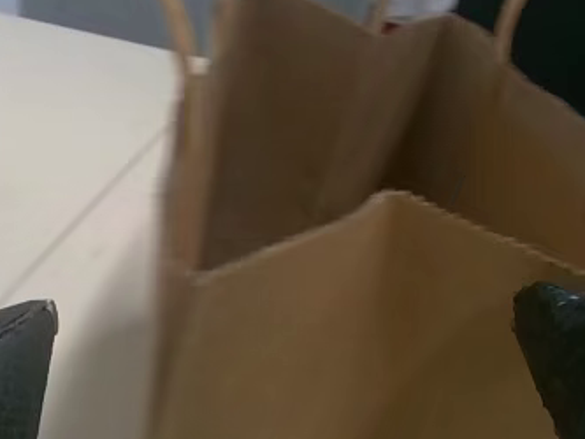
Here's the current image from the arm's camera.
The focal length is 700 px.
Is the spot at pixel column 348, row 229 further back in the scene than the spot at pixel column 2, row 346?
Yes.

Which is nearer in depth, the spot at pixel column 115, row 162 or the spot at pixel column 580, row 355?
The spot at pixel column 580, row 355.

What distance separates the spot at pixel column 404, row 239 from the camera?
11.2 cm.

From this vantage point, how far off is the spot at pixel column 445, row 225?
11.1 cm.

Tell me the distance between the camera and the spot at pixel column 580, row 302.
9.2 cm.

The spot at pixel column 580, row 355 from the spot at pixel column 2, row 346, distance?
6.9 cm.

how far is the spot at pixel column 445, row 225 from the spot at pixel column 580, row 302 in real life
2.5 cm.

